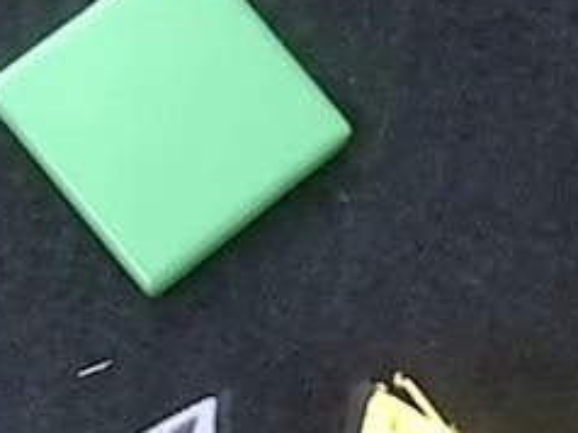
| width (the green square) | 34 mm |
| depth of the green square | 140 mm |
